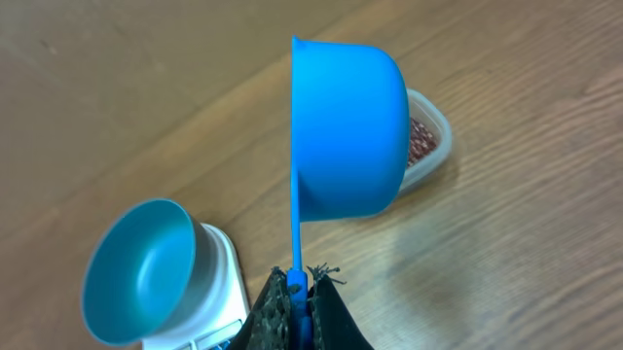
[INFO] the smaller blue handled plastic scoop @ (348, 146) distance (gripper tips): 5 centimetres
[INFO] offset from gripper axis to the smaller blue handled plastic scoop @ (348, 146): 1 centimetre to the right, 4 centimetres up
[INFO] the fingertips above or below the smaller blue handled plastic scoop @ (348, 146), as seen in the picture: below
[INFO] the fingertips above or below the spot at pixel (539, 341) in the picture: above
